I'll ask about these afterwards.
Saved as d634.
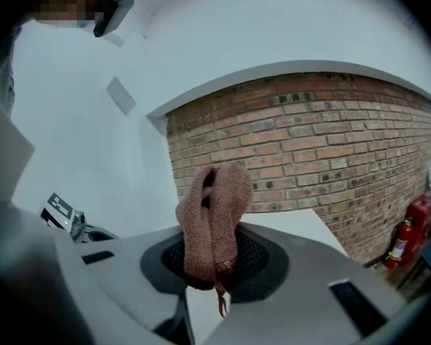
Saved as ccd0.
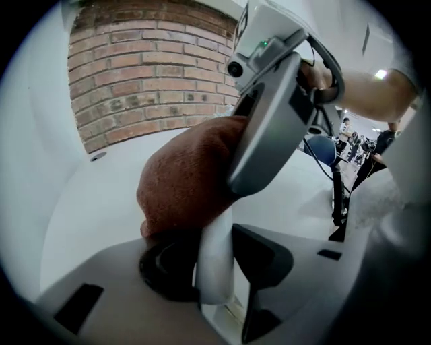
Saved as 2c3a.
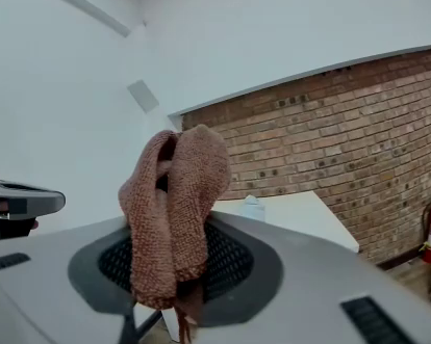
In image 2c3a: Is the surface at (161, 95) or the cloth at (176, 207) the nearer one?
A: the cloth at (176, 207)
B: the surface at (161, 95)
A
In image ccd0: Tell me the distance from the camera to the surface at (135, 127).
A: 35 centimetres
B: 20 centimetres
A
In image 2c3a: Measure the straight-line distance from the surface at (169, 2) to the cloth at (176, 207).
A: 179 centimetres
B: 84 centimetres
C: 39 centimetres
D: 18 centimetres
A
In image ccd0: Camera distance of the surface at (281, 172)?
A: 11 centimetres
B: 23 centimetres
B
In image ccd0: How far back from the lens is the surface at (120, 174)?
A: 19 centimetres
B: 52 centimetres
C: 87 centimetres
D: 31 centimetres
A
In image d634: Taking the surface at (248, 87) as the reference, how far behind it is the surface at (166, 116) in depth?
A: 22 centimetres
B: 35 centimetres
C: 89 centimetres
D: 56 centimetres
A
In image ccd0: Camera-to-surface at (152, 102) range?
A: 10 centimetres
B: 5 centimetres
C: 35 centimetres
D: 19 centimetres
C
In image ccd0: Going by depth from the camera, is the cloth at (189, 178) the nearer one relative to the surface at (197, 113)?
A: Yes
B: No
A
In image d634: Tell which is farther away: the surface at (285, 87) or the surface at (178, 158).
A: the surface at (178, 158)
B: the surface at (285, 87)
A
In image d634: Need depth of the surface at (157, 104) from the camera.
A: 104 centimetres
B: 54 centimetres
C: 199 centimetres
B
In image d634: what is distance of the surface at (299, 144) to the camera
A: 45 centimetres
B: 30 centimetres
A
